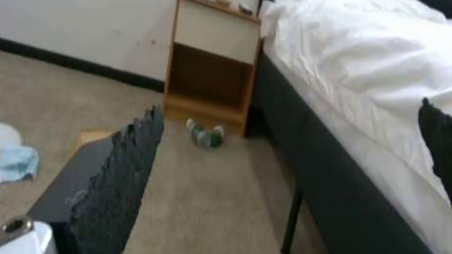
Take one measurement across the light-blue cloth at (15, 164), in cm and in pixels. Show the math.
True size ≈ 8.8 cm
Edges: (13, 146), (17, 180)
Size in pixels = √((17 - 13)² + (180 - 146)²) = 34 px
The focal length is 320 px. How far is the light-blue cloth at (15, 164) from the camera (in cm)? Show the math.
Depth = focal length · true size / size in pixels = 320 · 8.8 / 34 = 82.8 cm
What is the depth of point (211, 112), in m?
1.48
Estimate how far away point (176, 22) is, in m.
1.35
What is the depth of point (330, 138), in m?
0.73
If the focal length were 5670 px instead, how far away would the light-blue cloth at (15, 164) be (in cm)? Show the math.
Depth = focal length · true size / size in pixels = 5670 · 8.8 / 34 = 1467.5 cm
